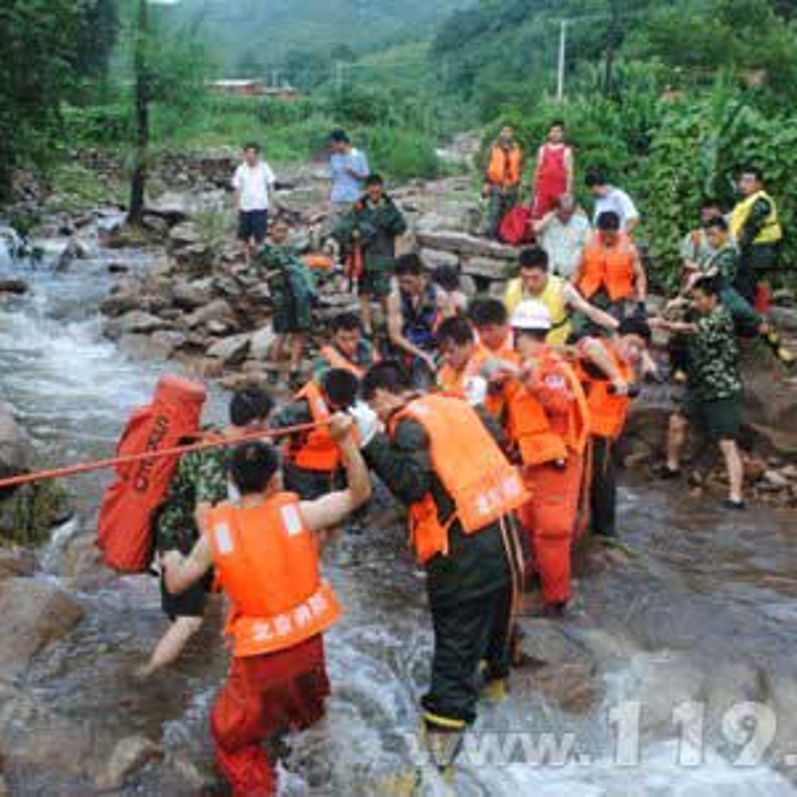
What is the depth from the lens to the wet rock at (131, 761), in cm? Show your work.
Edges: (97, 787), (153, 740)
Physical size across the line of sight ≈ 29.3 cm
Size in pixels = √((153 − 97)² + (787 − 740)²) = 73 px
Focal length ≈ 1040 px
Distance = focal length × physical size / size in pixels = 1040 × 29.3 / 73 = 417.4 cm
